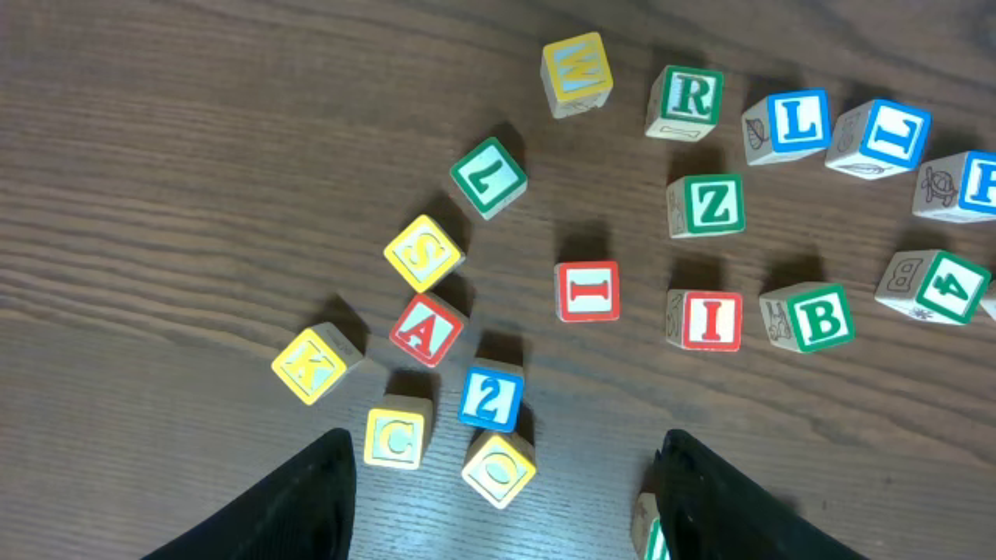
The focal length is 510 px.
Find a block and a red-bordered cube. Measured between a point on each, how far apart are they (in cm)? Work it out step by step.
Block: at (883, 129), depth: about 25.4 cm
Red-bordered cube: at (427, 329), depth: about 26.1 cm
Gap in the image plane: about 25.3 cm
Depth gap = 26.1 - 25.4 = 0.7 cm
Distance = sqrt(gap in the image plane^2 + depth gap^2) = sqrt(25.3^2 + 0.7^2) = 25.3 cm
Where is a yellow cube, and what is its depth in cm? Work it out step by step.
Position in the image: (424, 254)
Opposite edges: (403, 232), (443, 276)
Apparent size = sqrt((443 - 403)^2 + (276 - 232)^2) = 59 px
Real size: about 3.0 cm
Distance = focal length * real size / apparent size = 510 * 3.0 / 59 = 25.9 cm
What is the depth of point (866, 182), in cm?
28.4
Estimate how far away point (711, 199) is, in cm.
25.7
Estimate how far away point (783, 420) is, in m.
0.29
